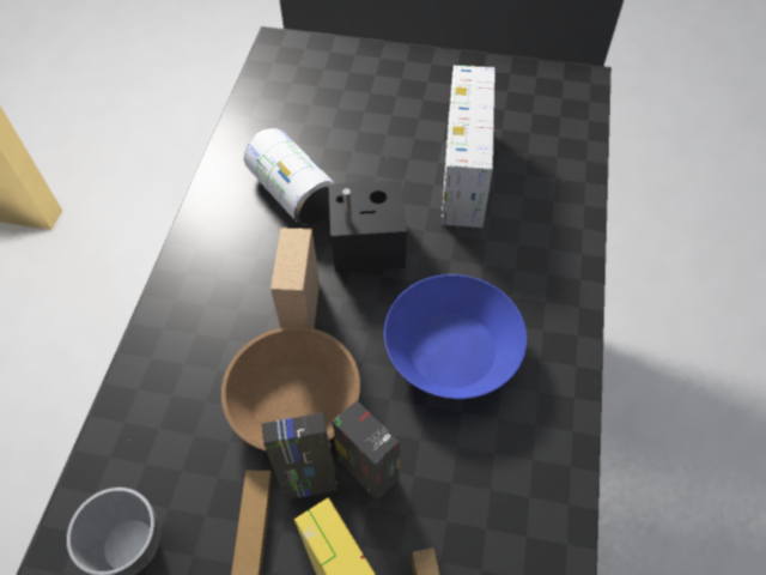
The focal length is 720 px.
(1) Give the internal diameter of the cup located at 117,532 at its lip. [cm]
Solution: 7
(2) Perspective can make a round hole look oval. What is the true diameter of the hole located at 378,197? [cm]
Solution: 2
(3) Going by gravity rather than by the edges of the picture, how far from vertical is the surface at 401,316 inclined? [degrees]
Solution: 37
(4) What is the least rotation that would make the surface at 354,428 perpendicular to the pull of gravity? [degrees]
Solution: 0
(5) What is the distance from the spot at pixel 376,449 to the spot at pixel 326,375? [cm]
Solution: 16
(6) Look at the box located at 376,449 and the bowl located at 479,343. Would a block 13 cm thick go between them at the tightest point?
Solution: No
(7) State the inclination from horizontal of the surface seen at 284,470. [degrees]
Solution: 90
